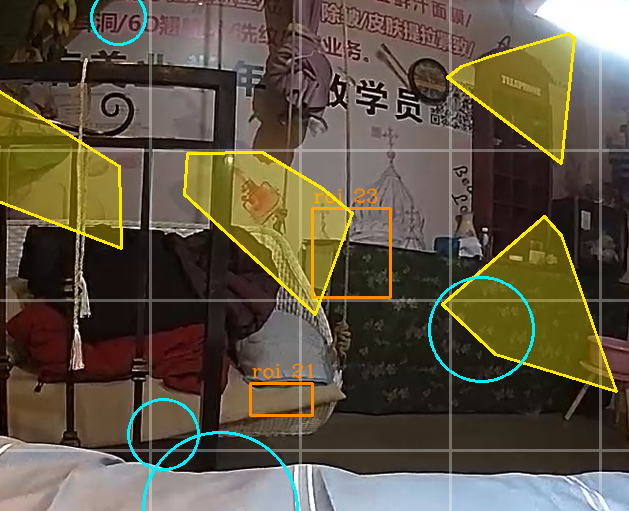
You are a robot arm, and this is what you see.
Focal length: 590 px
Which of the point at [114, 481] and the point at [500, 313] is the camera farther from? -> The point at [500, 313].
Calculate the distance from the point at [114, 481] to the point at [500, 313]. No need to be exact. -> 248 centimetres.
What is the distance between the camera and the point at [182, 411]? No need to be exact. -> 135 centimetres.
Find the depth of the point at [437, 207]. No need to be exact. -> 307 centimetres.
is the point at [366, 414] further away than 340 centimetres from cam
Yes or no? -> No.
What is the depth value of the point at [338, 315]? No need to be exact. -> 241 centimetres.
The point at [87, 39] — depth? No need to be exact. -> 248 centimetres.
